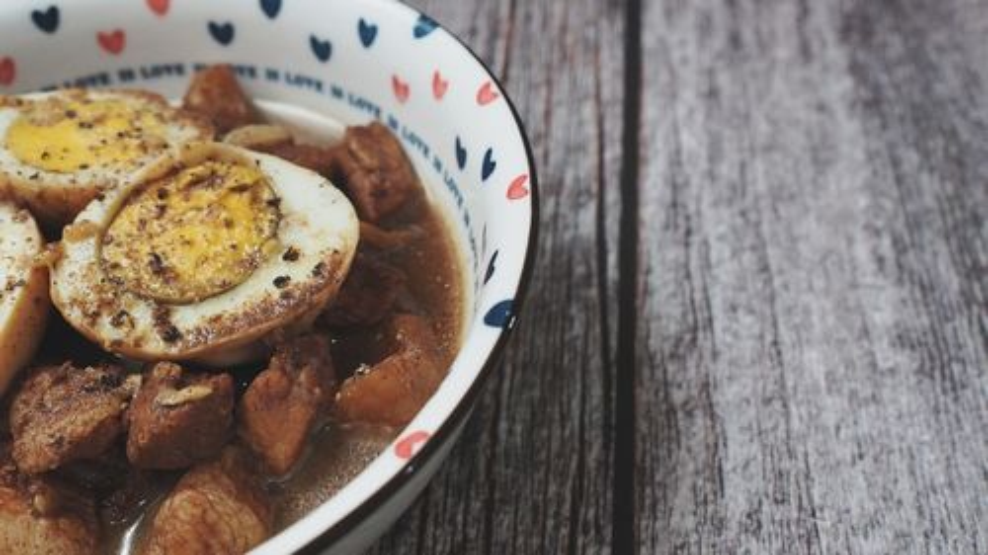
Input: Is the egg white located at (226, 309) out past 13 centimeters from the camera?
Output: yes
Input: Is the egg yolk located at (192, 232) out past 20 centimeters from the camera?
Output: yes
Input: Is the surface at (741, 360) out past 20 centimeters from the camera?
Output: yes
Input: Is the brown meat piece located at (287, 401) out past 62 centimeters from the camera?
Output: no
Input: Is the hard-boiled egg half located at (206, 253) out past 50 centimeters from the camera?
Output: no
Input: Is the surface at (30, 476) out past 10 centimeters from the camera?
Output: yes
